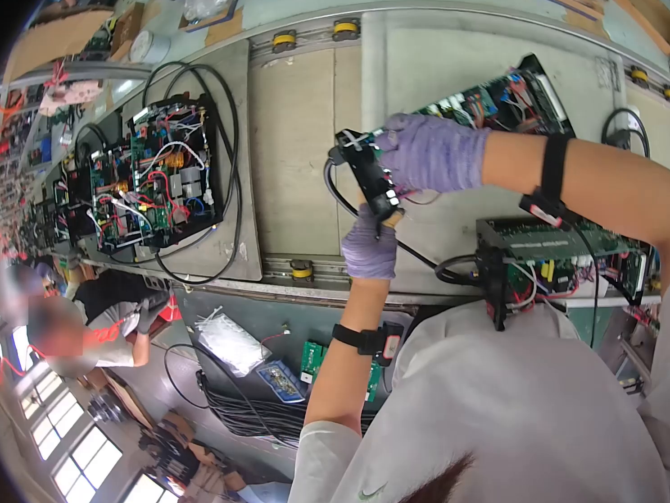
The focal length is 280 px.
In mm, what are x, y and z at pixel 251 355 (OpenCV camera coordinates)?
(-269, 318, 800)

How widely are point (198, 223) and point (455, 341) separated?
600 millimetres

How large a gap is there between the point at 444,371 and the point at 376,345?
124 mm

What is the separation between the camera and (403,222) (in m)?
0.536

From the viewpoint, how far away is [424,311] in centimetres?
56.2

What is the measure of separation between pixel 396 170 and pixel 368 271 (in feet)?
0.461

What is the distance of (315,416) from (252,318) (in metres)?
0.454

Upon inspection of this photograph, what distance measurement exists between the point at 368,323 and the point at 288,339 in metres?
0.422

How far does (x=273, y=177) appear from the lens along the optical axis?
2.275ft

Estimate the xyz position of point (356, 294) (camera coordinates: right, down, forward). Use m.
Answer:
(0.030, 0.061, 0.394)

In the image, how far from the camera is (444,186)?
0.266 meters

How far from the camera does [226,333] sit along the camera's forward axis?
79.5 cm

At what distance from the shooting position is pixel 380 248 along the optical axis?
36.5cm

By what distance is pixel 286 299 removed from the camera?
2.242ft

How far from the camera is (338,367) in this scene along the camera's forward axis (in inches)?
14.07

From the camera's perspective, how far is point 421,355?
0.348 meters

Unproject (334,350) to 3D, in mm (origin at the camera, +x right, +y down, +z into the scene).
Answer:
(-3, 139, 375)

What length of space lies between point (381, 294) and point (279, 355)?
1.635 feet
